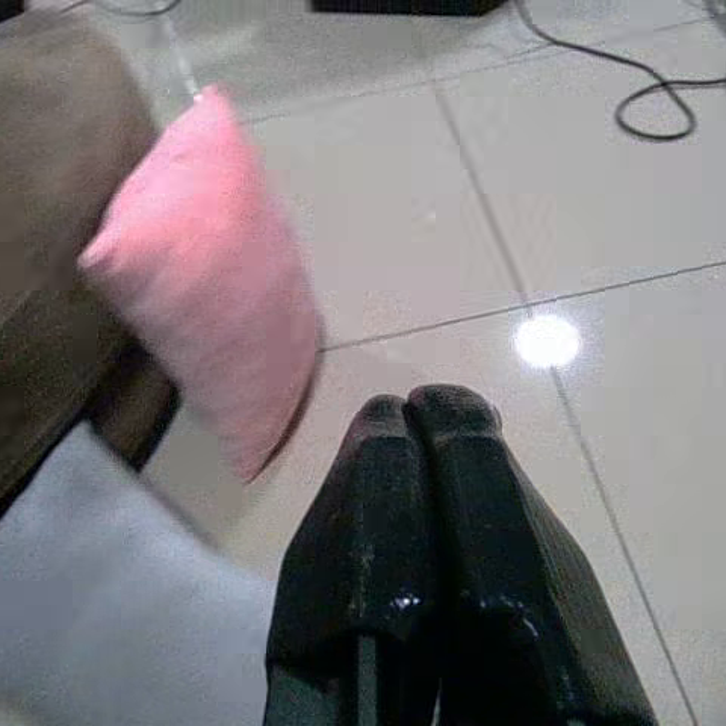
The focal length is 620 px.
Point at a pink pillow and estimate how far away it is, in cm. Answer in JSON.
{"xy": [192, 256], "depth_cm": 56.0}
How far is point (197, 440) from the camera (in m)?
0.836
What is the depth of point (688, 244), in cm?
88.8
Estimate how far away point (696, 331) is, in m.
0.819
